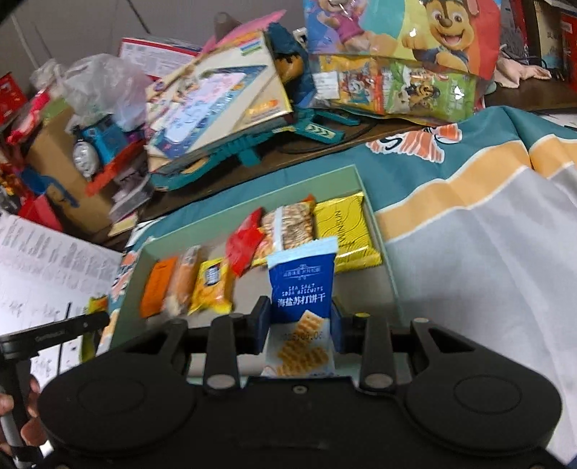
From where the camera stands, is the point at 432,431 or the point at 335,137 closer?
the point at 432,431

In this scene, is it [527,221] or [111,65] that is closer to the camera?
[527,221]

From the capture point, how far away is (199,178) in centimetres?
59.6

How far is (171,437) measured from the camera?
3.6cm

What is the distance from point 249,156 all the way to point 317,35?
0.895ft

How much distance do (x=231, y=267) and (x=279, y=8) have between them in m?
0.691

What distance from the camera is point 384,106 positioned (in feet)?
1.316

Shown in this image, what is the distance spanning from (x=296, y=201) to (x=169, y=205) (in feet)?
1.261

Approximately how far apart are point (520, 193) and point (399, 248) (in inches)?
6.75

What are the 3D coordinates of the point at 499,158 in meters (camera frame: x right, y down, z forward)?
(0.251, -0.099, 0.255)

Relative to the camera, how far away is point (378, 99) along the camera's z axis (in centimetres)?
39.6

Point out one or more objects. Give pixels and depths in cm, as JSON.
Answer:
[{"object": "blue soda-biscuit packet", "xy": [302, 284], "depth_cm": 14.1}]

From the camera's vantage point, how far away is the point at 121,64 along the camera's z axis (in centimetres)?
46.1

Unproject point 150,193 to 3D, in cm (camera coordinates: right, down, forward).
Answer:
(-37.7, -11.2, 60.0)

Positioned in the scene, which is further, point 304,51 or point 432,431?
point 304,51

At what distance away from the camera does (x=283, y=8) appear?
521 mm

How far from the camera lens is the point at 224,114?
45.5cm

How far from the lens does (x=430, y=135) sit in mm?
348
